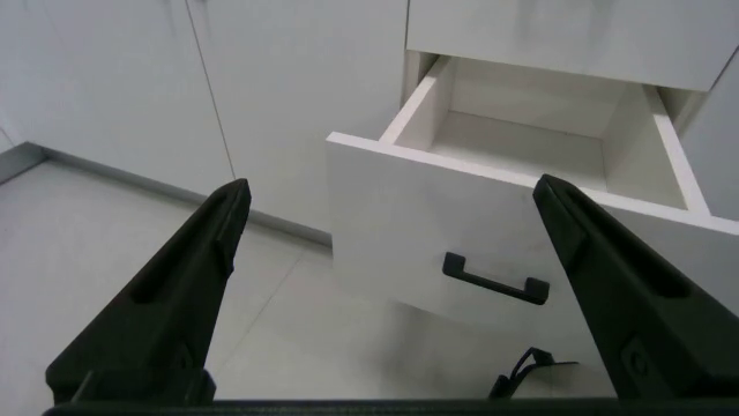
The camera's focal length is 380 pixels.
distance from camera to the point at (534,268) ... 36 centimetres
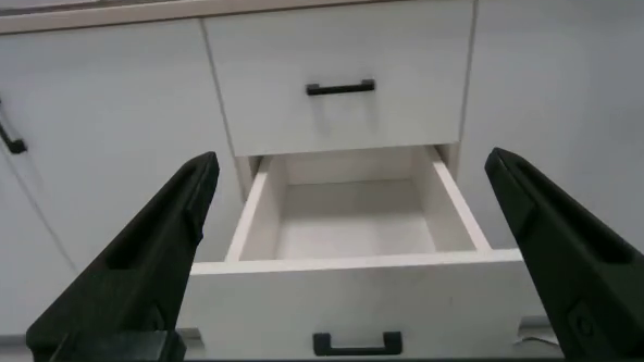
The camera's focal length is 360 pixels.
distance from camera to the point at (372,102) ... 56 centimetres
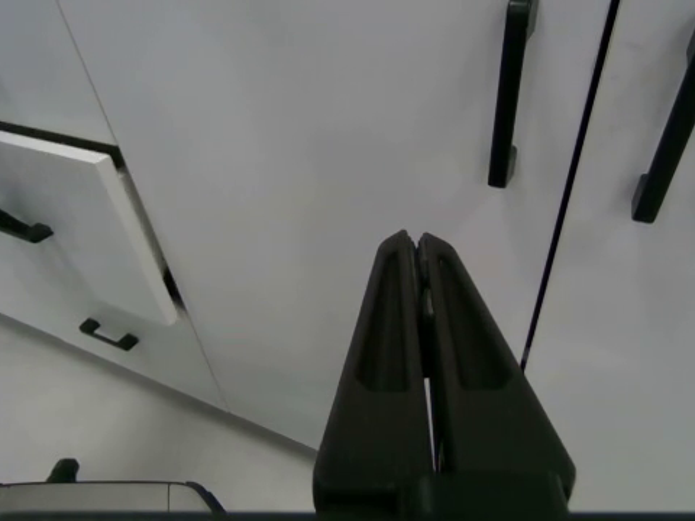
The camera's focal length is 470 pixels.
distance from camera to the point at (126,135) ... 44 centimetres
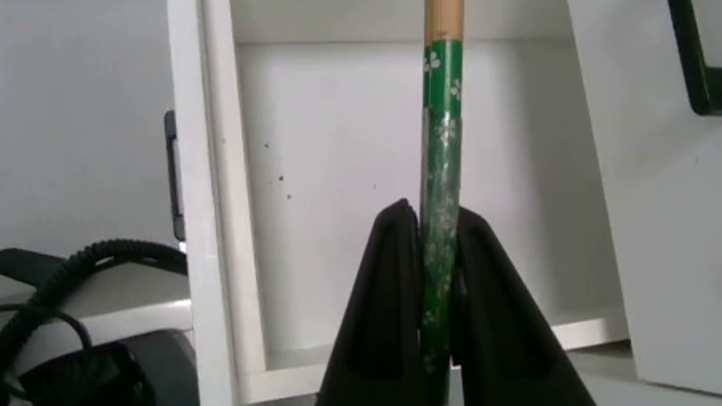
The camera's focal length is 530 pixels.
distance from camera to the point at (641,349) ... 31 centimetres
